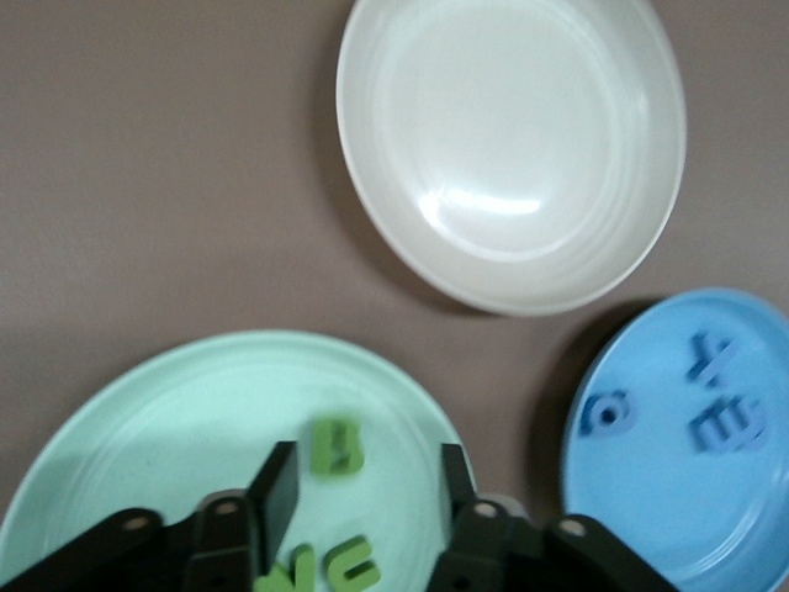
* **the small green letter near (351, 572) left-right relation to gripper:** left
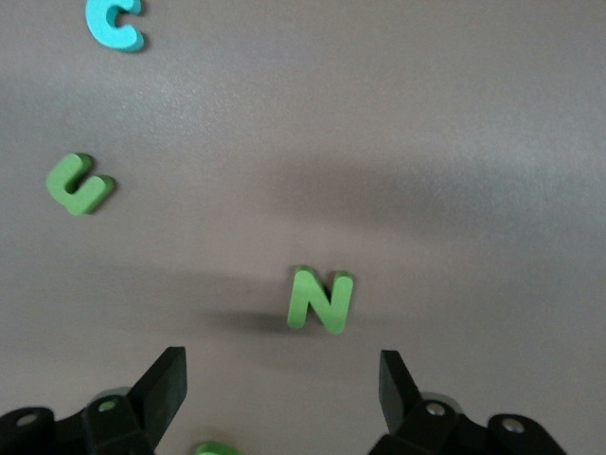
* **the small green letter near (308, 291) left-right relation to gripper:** right
